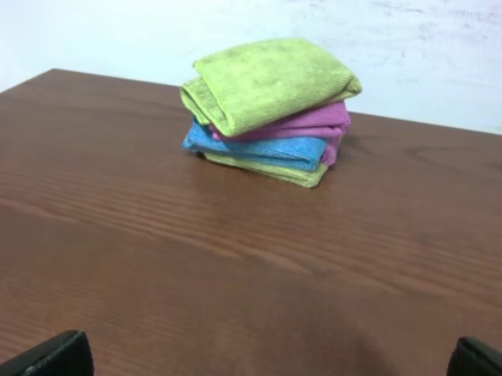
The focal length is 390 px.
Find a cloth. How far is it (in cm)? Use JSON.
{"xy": [271, 78], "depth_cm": 39.4}
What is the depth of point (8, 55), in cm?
74.2
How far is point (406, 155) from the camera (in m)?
0.50
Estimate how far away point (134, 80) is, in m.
0.66
